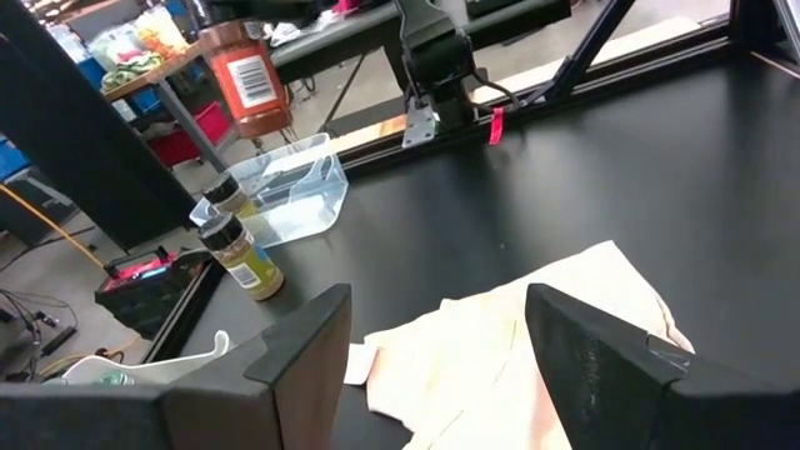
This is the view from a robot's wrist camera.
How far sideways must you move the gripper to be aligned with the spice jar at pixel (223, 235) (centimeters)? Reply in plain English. For the spice jar at pixel (223, 235): 20.3 centimetres left.
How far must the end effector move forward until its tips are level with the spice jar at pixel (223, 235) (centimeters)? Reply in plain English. Around 30.3 centimetres to go.
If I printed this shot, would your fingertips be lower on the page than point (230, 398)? No.
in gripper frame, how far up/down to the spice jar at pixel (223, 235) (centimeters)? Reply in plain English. The up/down move of the end effector in its own frame that lines it up with the spice jar at pixel (223, 235) is 9.8 centimetres down.
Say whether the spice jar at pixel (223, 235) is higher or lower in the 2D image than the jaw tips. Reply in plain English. The spice jar at pixel (223, 235) is higher in the 2D image.
